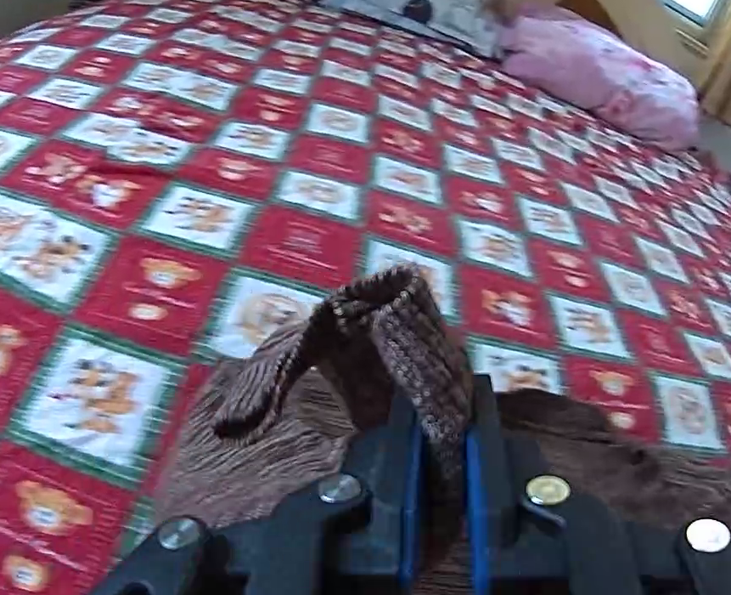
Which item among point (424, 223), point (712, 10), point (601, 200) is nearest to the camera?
point (424, 223)

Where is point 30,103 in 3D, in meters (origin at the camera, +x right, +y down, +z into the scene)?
(-0.390, -0.204, 0.470)

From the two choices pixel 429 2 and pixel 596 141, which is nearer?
pixel 596 141

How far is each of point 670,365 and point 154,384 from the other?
45.7 cm

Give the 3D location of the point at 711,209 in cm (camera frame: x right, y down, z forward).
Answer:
(73.6, -18.0, 92.0)

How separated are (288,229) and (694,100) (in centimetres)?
124.6

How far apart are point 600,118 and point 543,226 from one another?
0.73m

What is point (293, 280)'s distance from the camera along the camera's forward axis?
0.39 meters

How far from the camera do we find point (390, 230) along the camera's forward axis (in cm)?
48.0

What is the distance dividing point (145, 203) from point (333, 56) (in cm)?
56.9

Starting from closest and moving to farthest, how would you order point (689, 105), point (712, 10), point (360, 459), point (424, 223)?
point (360, 459)
point (424, 223)
point (689, 105)
point (712, 10)

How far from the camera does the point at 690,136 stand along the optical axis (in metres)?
1.10

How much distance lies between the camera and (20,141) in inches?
16.30

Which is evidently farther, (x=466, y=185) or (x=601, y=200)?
(x=601, y=200)

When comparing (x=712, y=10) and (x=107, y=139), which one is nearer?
(x=107, y=139)

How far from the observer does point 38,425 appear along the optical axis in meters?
0.25

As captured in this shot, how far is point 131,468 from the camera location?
0.830 feet

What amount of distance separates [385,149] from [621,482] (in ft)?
1.54

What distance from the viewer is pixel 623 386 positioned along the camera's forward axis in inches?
16.04

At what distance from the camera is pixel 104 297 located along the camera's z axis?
328mm

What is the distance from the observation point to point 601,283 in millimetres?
538

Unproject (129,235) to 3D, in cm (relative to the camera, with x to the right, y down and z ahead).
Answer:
(-18.7, -4.4, 37.6)

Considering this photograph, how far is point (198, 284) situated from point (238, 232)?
0.230 ft
